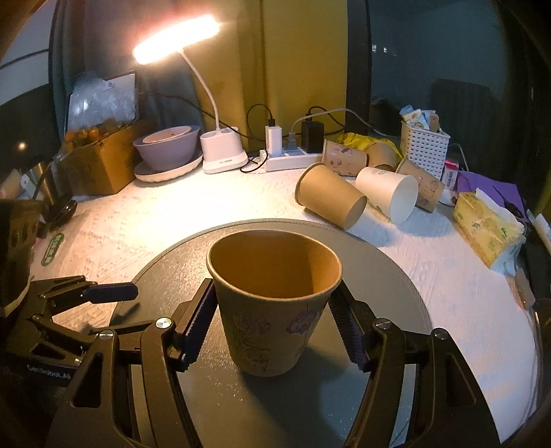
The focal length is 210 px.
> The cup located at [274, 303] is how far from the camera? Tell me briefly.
The camera is separated from the cup located at [274, 303] by 8.0 centimeters.
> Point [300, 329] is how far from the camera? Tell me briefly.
The camera is separated from point [300, 329] by 9.3 centimeters.
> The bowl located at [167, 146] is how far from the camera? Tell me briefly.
The camera is separated from the bowl located at [167, 146] by 37.6 centimeters.
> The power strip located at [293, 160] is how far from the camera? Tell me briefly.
The camera is separated from the power strip located at [293, 160] by 42.0 centimeters.
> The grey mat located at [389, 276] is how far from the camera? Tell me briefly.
The camera is separated from the grey mat located at [389, 276] by 19.4 centimeters.
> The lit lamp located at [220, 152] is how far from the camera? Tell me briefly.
The camera is separated from the lit lamp located at [220, 152] by 44.8 centimeters.
